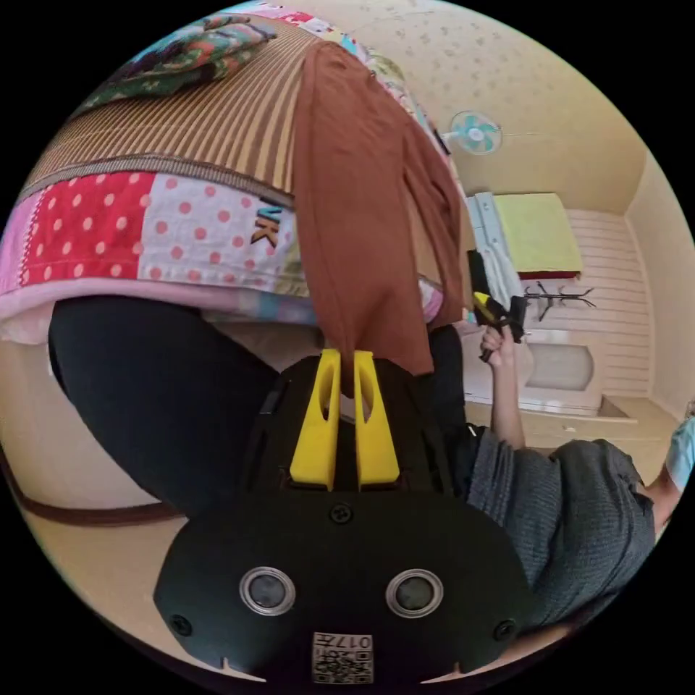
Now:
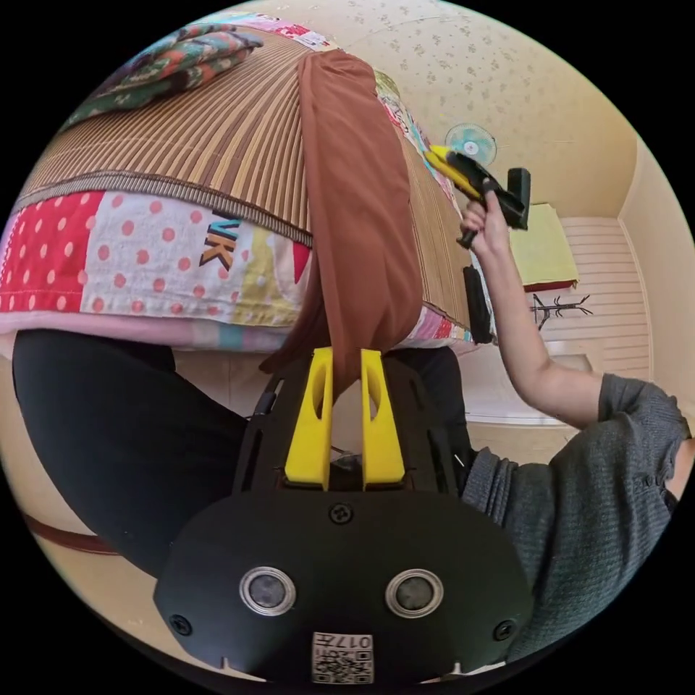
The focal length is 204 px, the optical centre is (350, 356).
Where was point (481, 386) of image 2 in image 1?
[482, 367]
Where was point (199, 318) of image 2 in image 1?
[246, 288]
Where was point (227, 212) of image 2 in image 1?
[272, 200]
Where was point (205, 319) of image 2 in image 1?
[250, 289]
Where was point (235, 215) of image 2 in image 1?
[279, 203]
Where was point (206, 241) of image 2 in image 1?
[256, 223]
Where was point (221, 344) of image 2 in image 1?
[260, 311]
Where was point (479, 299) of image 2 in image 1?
[482, 281]
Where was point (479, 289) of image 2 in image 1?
[482, 271]
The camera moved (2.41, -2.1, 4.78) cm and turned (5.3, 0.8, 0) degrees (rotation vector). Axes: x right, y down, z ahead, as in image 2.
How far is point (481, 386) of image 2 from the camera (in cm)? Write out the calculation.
In image 1: (482, 367)
Lens distortion: too large to triangulate
Estimated depth ~ 249.0 cm
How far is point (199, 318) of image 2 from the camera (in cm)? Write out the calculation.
In image 1: (246, 288)
Lens distortion: too large to triangulate
Estimated depth ~ 16.7 cm
